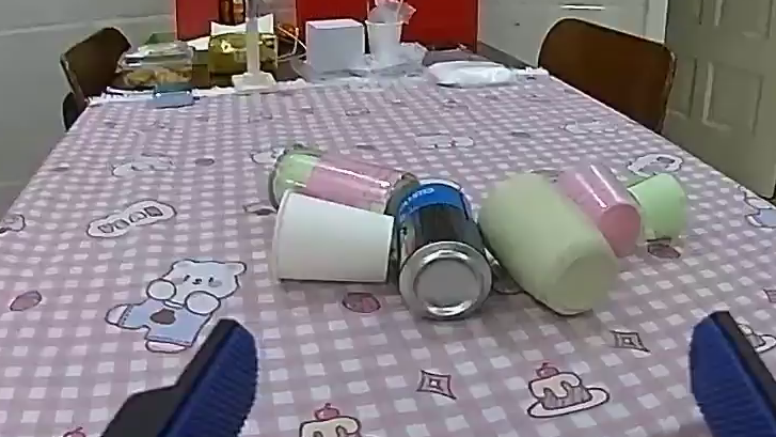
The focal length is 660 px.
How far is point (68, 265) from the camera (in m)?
0.49
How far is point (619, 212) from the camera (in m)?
0.56
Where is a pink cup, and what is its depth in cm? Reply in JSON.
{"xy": [621, 209], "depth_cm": 55.7}
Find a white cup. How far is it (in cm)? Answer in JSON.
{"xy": [325, 238], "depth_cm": 48.0}
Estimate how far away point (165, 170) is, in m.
0.71
